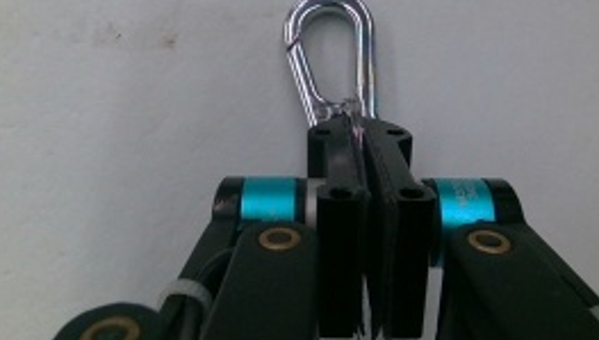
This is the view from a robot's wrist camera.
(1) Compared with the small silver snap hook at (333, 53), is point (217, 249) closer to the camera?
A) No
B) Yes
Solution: B
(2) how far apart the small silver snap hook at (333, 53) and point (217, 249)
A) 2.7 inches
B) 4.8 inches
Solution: A
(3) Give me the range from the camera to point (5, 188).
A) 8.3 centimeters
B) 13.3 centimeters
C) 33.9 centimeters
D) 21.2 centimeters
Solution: B
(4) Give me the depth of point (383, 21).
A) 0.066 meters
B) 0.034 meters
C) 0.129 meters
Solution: C
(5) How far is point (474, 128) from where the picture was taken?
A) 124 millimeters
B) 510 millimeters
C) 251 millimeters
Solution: A
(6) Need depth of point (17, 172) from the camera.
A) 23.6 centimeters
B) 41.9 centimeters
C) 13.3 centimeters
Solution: C
